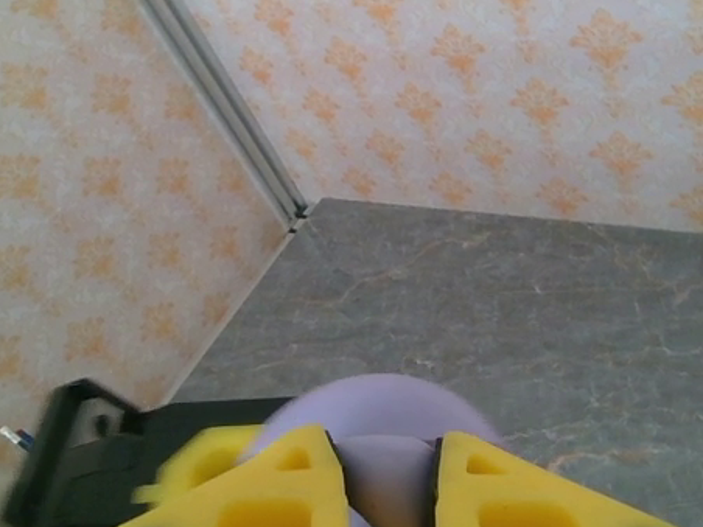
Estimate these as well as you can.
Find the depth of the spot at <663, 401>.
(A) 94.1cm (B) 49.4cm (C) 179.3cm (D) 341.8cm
B
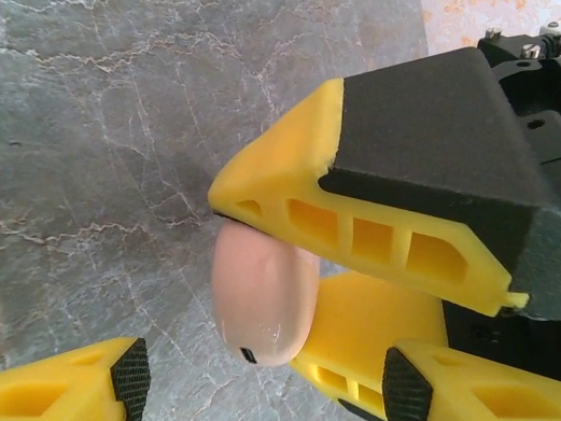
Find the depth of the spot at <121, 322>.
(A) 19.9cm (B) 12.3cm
B
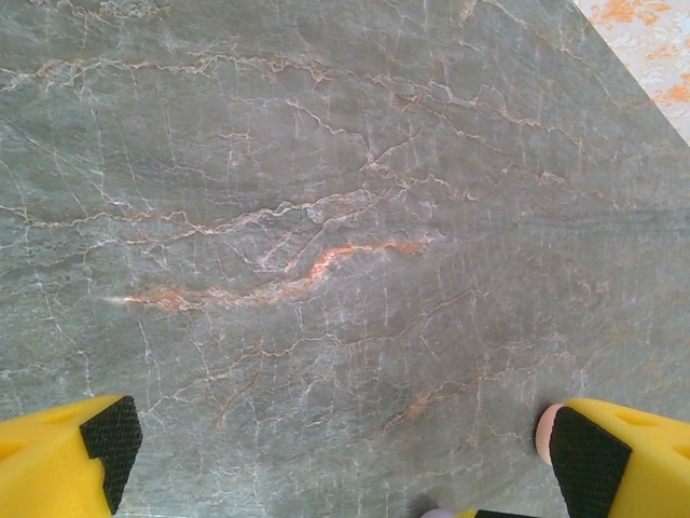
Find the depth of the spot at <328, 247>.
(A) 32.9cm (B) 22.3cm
B
